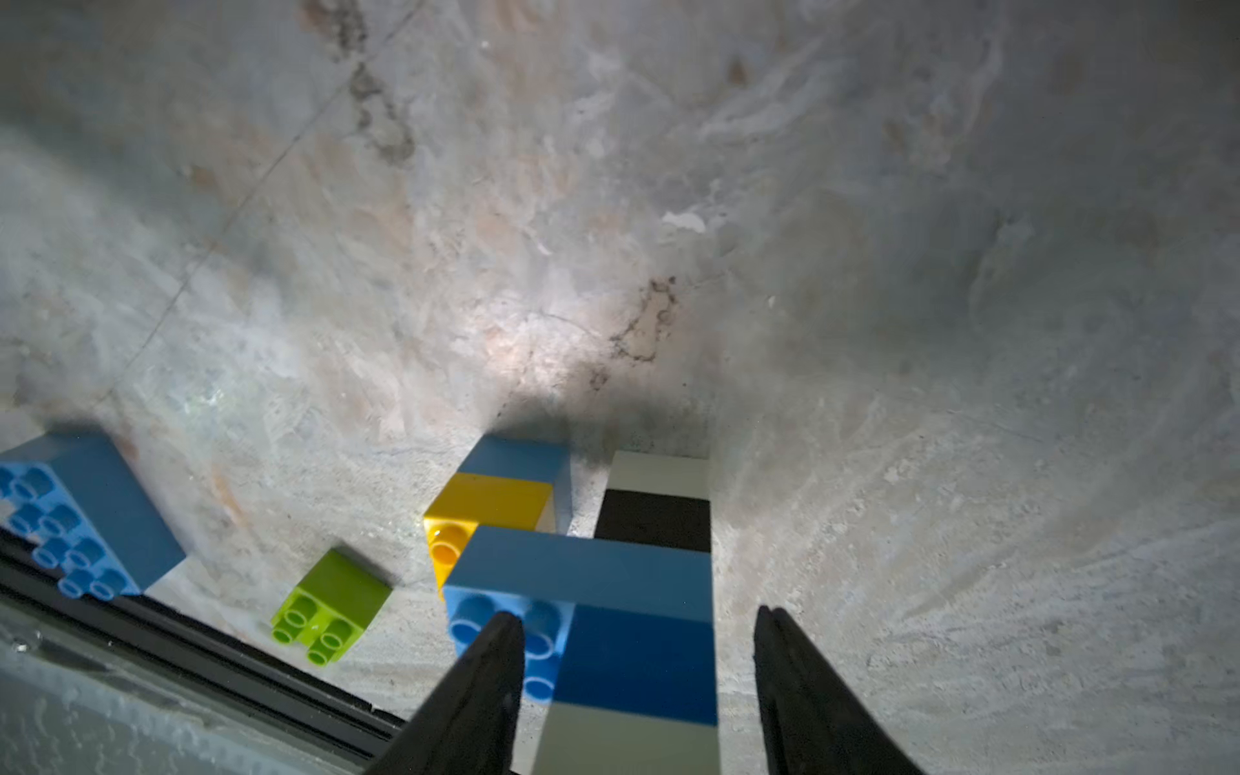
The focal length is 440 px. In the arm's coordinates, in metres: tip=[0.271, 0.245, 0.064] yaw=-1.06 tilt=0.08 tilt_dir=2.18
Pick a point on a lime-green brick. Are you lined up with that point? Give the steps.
Lime-green brick: pixel (338, 599)
Spot straight below the gripper: (643, 527)
Gap right in the picture ≈ -0.129 m
Gap up in the picture ≈ -0.071 m
Picture right, in the arm's axes = (cos(yaw), sin(yaw)) = (cos(-1.06), sin(-1.06)) = (0.489, -0.872)
Picture up, in the arm's axes = (-sin(yaw), cos(yaw)) = (0.872, 0.489)
Move = gap right · picture right + gap up · picture up = -0.129 · (0.489, -0.872) + (-0.071) · (0.872, 0.489) = (-0.125, 0.078) m
Goal = tip + move = (0.271, 0.245) + (-0.125, 0.078) = (0.146, 0.323) m
Length of the move = √((-0.125)² + 0.078²) = 0.147 m
Lined up (within 0.02 m)? 0.147 ≥ 0.02, so no
